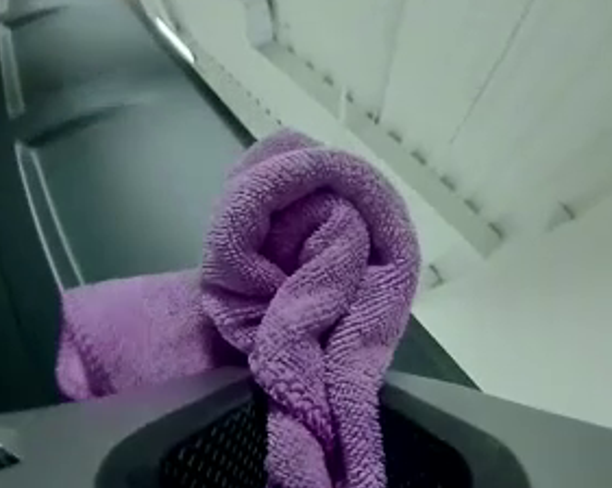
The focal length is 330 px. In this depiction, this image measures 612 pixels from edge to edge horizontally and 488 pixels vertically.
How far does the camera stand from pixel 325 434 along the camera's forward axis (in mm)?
89

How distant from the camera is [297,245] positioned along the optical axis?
102 mm

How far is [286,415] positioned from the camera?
8.9 cm

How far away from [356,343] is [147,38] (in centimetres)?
24.7

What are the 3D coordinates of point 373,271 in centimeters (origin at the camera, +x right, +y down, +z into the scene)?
(2.1, 0.9, 10.0)

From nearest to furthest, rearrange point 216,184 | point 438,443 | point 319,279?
point 438,443 → point 319,279 → point 216,184

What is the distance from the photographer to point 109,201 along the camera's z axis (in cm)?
15.5

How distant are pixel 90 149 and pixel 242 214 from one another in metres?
0.130

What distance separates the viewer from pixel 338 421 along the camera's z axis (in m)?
0.088

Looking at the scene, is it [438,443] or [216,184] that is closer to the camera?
[438,443]

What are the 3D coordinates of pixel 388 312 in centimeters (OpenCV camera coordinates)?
(2.5, 2.1, 9.8)

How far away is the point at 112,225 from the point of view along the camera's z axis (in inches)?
5.95

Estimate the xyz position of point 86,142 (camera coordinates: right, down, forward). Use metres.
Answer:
(-0.126, -0.054, 0.163)

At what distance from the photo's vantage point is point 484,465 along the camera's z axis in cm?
5.7

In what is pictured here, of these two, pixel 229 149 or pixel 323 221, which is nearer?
pixel 323 221

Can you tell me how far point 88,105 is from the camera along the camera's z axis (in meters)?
0.172

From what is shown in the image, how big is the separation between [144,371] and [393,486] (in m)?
0.091

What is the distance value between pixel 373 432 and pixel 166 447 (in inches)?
2.14

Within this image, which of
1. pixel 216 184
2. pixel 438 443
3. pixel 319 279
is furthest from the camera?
pixel 216 184

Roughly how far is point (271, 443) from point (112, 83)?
0.216m

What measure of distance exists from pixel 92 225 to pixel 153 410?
11.2cm

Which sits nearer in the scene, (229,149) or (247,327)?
(247,327)

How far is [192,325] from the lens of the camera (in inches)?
4.46
